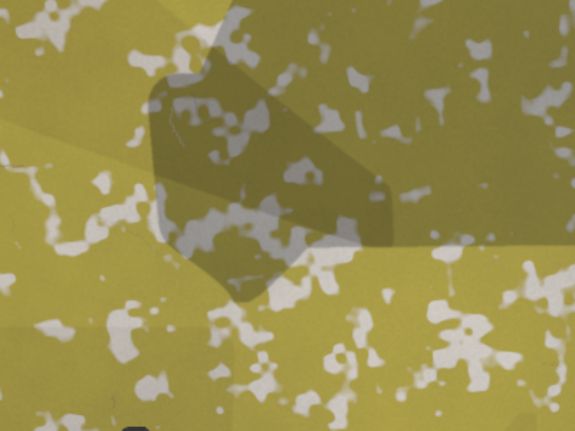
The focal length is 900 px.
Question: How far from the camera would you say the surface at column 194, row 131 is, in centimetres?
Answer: approx. 18.8cm

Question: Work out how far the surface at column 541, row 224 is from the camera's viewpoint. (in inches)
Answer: approx. 7.2in

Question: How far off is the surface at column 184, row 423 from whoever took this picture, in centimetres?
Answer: approx. 20.7cm

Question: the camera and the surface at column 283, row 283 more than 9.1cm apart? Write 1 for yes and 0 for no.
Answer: 1

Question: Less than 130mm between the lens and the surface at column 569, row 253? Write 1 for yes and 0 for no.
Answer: 0

